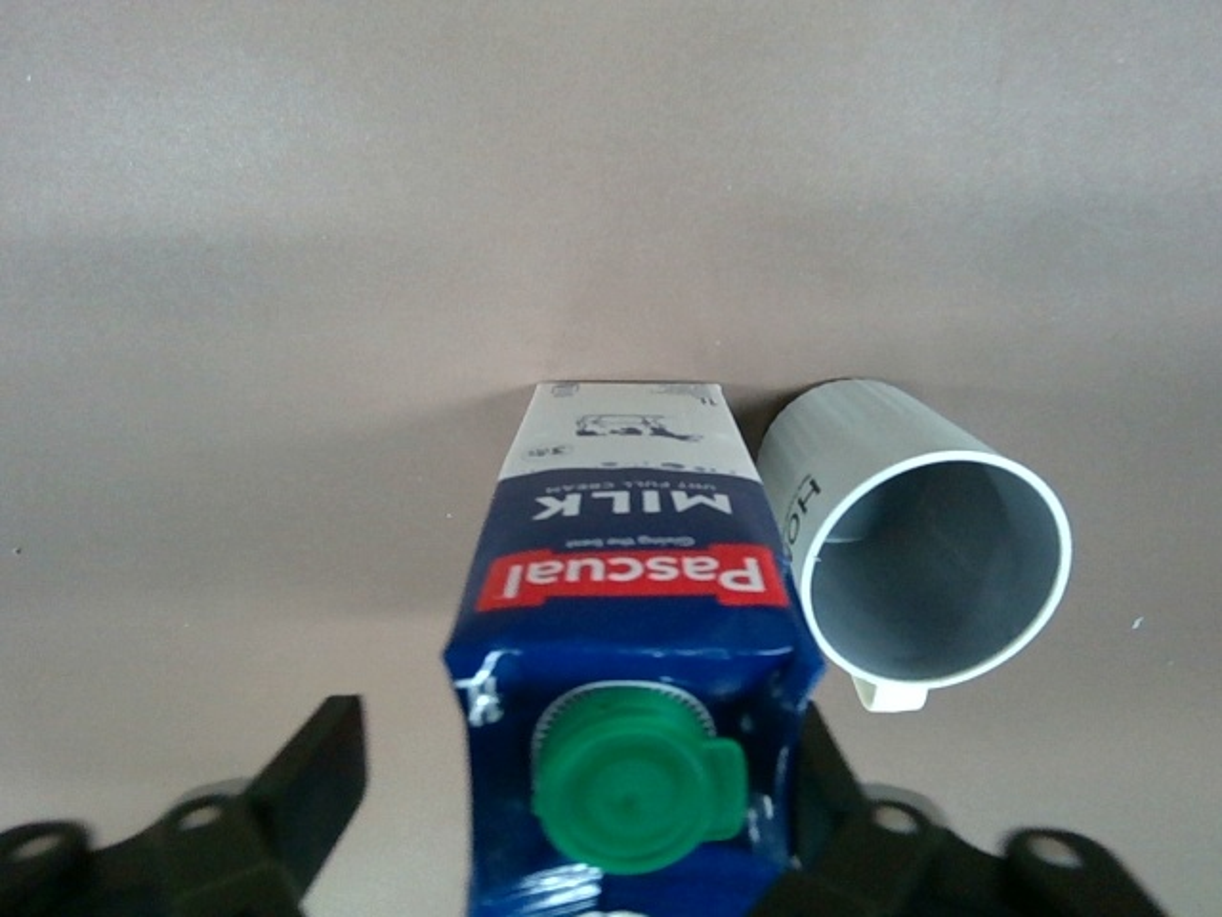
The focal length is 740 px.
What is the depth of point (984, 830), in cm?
39.3
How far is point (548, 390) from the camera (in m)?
0.29
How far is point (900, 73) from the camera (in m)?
0.26
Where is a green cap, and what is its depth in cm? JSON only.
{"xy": [638, 784], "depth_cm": 12.0}
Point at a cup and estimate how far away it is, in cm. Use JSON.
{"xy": [927, 543], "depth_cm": 30.4}
